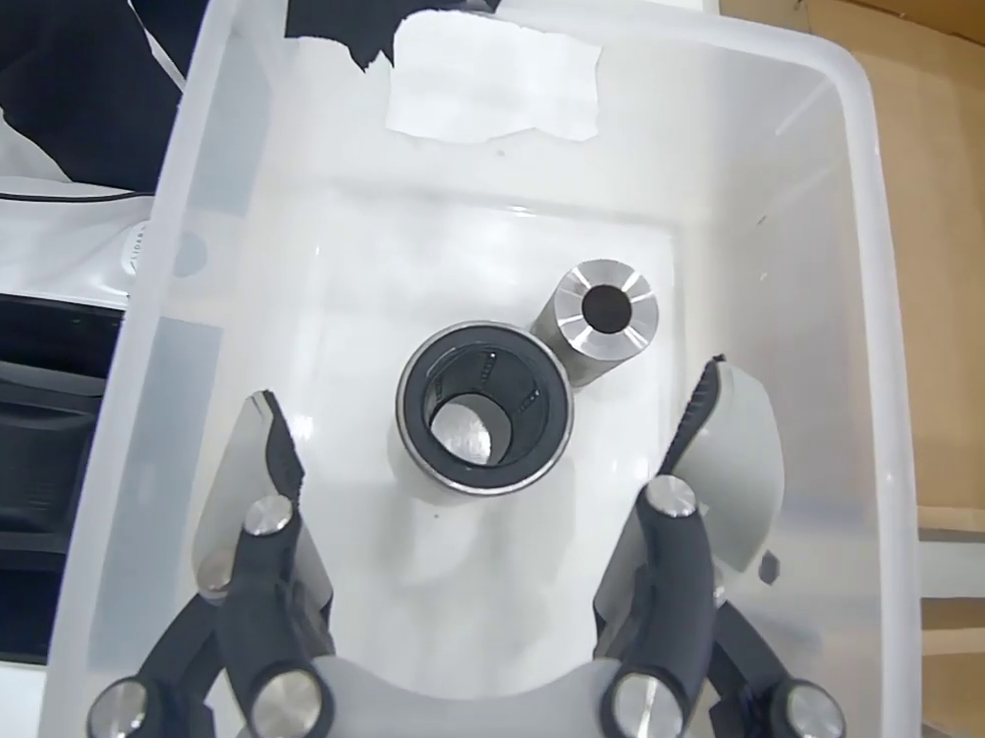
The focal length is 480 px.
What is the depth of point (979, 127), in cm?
26.5
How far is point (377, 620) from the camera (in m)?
0.189
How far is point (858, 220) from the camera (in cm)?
13.1
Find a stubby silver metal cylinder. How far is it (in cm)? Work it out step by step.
Location: (600, 312)
Endpoints: (565, 274), (628, 359)
Span in pixels = sqrt((628 - 565)^2 + (359 - 274)^2) = 106 px
Actual span: about 3.7 cm
Depth = focal length * actual span / span in pixels = 480 * 3.7 / 106 = 16.8 cm
